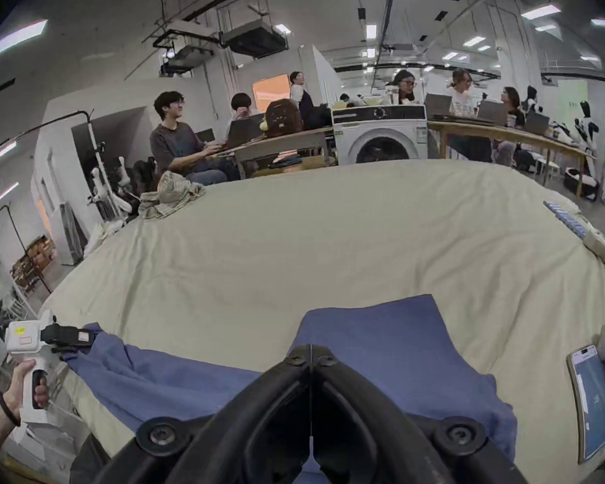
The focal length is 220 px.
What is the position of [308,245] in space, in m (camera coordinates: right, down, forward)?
(0.012, 0.006, 0.408)

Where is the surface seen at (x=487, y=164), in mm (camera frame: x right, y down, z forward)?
(852, -374, 709)

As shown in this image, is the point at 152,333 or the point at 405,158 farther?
the point at 405,158

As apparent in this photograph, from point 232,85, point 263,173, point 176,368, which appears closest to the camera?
point 176,368

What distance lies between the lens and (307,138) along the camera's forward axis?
1.340m

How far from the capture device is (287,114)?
4.229 feet

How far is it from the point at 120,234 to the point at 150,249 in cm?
50.6

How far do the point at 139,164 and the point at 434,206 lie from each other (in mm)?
5295

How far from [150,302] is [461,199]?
0.750 meters

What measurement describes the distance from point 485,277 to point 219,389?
0.376 metres

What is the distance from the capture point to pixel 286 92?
515.5cm

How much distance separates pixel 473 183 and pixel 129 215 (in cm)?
352.9

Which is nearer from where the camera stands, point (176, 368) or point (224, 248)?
point (176, 368)

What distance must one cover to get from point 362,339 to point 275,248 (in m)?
0.262

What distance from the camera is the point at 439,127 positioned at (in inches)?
40.33

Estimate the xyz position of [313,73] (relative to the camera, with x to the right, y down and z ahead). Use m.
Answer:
(0.269, -4.652, 4.789)

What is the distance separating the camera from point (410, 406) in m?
0.134

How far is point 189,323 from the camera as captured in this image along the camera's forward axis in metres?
0.288

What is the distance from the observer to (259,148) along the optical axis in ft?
4.747

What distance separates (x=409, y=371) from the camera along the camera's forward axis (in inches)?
6.45

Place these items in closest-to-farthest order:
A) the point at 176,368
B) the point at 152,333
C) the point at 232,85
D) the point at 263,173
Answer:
the point at 176,368
the point at 152,333
the point at 263,173
the point at 232,85

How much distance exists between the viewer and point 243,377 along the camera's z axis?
196 millimetres
